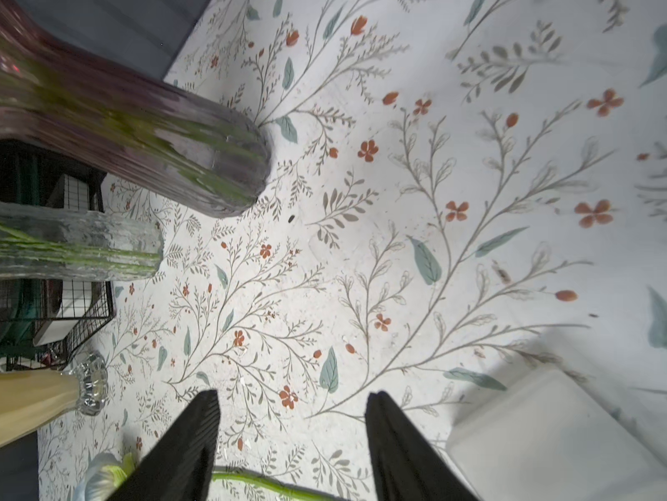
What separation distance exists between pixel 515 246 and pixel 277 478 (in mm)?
260

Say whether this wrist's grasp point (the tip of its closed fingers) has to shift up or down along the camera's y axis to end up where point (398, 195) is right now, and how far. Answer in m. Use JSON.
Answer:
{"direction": "up", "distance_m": 0.089}

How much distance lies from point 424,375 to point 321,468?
4.60 inches

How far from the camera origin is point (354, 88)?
9.73 inches

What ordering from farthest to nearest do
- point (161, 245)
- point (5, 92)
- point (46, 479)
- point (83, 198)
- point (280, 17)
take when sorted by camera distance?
point (46, 479)
point (83, 198)
point (161, 245)
point (280, 17)
point (5, 92)

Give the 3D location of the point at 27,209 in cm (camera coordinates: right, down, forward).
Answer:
(-32.3, -4.0, 25.3)

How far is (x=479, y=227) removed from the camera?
0.196 m

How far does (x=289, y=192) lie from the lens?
27.2 centimetres

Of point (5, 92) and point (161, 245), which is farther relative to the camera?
point (161, 245)

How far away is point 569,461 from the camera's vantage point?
0.496ft

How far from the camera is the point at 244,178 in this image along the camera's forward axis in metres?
0.256

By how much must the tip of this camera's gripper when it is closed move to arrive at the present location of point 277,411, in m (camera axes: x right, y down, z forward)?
(-0.044, 0.090, 0.163)

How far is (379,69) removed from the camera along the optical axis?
0.237 metres

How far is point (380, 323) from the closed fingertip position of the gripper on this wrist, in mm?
133

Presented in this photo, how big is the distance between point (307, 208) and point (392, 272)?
96 millimetres

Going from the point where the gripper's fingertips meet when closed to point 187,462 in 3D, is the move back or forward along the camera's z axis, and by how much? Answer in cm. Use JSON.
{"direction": "back", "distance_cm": 3.3}

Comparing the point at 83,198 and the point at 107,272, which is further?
the point at 83,198

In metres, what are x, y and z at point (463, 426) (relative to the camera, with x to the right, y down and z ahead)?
(0.075, 0.097, 0.180)

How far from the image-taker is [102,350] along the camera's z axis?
443 millimetres

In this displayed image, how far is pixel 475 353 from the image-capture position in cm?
19.2

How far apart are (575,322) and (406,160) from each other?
134 millimetres

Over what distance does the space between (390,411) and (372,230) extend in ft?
0.521

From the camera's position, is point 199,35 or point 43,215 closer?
point 43,215

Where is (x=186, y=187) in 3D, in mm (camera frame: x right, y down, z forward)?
(-126, -51, 225)

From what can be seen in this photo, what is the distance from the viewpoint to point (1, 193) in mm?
358

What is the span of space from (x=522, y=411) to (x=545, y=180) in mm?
120

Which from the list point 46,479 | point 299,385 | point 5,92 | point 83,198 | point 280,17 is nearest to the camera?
point 5,92
